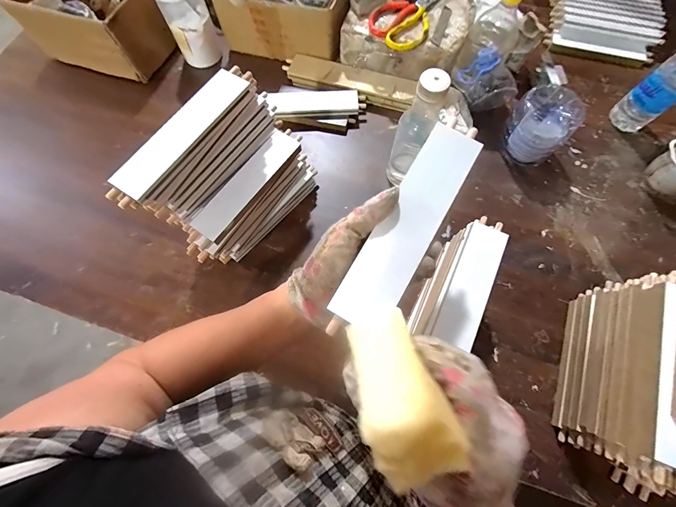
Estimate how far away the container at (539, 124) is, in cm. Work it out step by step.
Edge pixels: (572, 90), (509, 157)
Physical size ≈ 16.5 cm
Apparent size = √((572 − 509)² + (157 − 90)²) = 92 px
Focal length ≈ 310 px
Depth = focal length × physical size ÷ apparent size = 310 × 16.5 ÷ 92 = 55.6 cm
